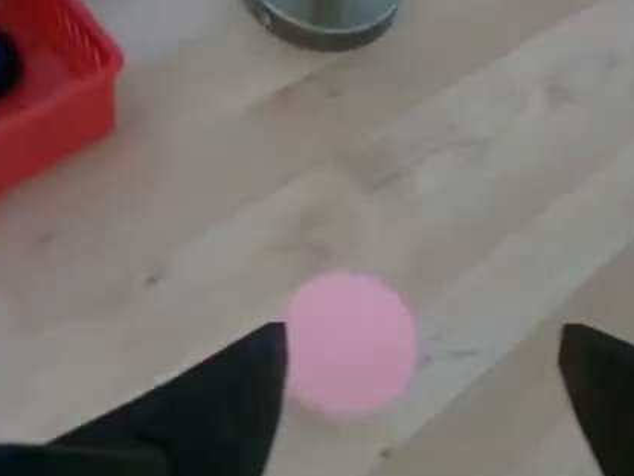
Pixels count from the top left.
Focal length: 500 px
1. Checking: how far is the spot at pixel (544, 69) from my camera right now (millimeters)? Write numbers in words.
Three hundred five millimetres
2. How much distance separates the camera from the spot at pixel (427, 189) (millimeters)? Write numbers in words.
Two hundred seventy-two millimetres
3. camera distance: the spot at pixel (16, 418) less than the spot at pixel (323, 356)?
No
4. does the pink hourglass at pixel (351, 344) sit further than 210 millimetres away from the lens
No
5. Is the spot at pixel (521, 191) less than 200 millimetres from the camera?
No
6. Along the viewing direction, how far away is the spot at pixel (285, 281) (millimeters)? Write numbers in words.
Two hundred forty-nine millimetres
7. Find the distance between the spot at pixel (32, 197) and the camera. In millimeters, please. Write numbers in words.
Two hundred forty-six millimetres
